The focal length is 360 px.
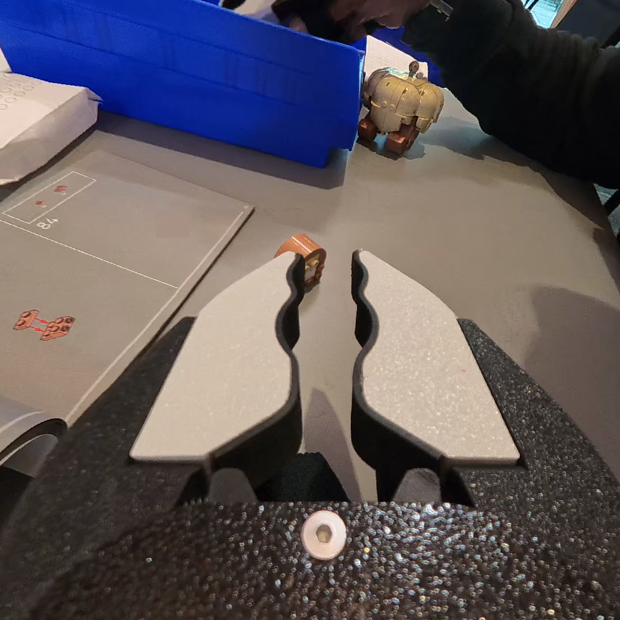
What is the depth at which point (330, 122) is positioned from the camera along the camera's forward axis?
283mm

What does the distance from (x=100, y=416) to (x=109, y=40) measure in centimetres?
30.6

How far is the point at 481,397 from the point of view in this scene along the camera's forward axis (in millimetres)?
72

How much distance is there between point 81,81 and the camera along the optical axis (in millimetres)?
293

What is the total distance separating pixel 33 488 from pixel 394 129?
376 mm

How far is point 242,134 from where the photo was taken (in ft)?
1.01

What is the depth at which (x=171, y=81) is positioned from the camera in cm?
27.8

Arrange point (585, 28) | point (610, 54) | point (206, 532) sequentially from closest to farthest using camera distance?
point (206, 532) < point (610, 54) < point (585, 28)

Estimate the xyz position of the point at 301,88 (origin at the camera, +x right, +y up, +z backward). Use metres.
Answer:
(-0.005, 0.167, -0.264)

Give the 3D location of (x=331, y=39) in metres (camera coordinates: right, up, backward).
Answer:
(0.022, 0.257, -0.328)

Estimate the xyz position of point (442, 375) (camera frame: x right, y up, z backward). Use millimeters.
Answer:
(29, -14, -77)

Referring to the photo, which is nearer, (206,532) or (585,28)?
(206,532)

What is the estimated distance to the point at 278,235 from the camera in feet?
0.85

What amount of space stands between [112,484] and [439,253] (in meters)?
0.27

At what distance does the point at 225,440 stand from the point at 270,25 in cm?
27.1

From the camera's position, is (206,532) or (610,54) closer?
(206,532)

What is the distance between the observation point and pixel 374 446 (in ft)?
0.24

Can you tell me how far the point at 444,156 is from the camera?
0.39 metres

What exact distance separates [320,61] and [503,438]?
0.27 m

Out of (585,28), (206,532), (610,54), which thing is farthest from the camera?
(585,28)

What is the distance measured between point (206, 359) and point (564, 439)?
72 millimetres

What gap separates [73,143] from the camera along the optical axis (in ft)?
0.91
